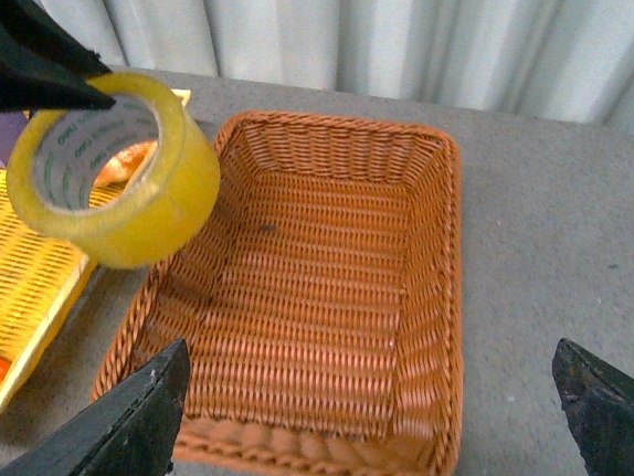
Q1. Could you figure out which of pixel (352, 178) and pixel (88, 20) is farther away?
A1. pixel (88, 20)

Q2. Could you figure out which of pixel (165, 215) and pixel (277, 329) is farther away?
A2. pixel (277, 329)

Q3. Could you figure out which of pixel (107, 127) and pixel (328, 165) is farther away?
A3. pixel (328, 165)

Q4. Estimate the distance between the camera and pixel (460, 275).
A4. 340 millimetres

Q5. Say how far pixel (88, 20) is from pixel (107, 127).
A5. 431 millimetres

Q6. Can you estimate how far pixel (352, 178) is from pixel (165, 215)?
A6. 279 millimetres

